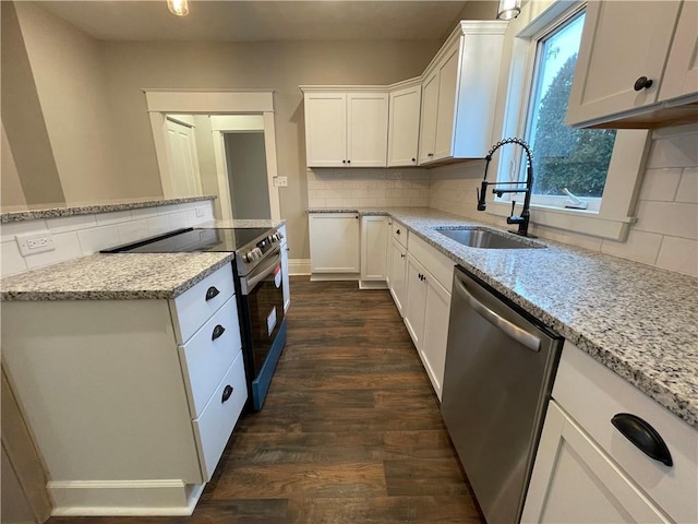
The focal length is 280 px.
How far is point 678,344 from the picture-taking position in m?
0.53

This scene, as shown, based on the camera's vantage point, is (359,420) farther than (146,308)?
Yes

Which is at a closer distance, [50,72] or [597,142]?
[597,142]

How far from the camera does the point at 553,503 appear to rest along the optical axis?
68 cm

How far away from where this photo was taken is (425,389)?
172 centimetres

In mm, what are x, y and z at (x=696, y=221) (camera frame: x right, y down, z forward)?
(1121, -132, 917)

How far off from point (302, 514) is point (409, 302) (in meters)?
1.40

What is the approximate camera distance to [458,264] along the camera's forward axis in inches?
47.4

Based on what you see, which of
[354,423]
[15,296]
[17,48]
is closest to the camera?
[15,296]

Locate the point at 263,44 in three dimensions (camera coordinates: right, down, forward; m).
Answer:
(-0.98, -2.49, 3.25)

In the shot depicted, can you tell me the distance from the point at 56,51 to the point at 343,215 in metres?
3.26

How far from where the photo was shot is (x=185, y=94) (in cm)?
334

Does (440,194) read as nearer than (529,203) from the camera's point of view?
No

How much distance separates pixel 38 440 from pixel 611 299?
1.88 metres

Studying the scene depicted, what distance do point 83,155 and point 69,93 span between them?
0.61 metres

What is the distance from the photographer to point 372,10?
2684mm

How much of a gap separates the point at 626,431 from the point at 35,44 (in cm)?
463

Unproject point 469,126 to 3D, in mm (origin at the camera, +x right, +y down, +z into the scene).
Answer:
(907, -1022, 2137)

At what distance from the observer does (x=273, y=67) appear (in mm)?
3316

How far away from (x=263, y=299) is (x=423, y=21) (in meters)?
3.18

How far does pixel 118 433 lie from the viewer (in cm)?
100

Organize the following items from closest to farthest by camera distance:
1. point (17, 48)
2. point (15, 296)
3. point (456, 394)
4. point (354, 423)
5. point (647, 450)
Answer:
point (647, 450) < point (15, 296) < point (456, 394) < point (354, 423) < point (17, 48)

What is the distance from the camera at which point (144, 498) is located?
108cm
